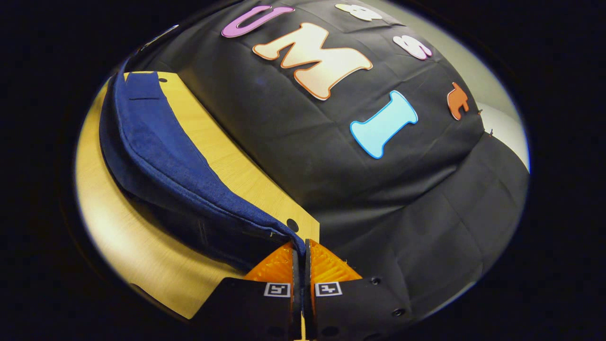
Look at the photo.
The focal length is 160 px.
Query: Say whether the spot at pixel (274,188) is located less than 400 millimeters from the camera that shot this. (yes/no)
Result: no
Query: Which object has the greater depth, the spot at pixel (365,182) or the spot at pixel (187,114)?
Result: the spot at pixel (365,182)
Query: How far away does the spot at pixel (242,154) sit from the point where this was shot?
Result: ~566 millimeters
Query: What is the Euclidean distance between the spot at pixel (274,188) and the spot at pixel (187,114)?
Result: ~490 millimeters
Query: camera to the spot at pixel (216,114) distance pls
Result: ~507 millimeters
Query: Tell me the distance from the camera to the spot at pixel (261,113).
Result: ~473 millimeters
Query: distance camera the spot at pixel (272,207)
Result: ~496 millimeters
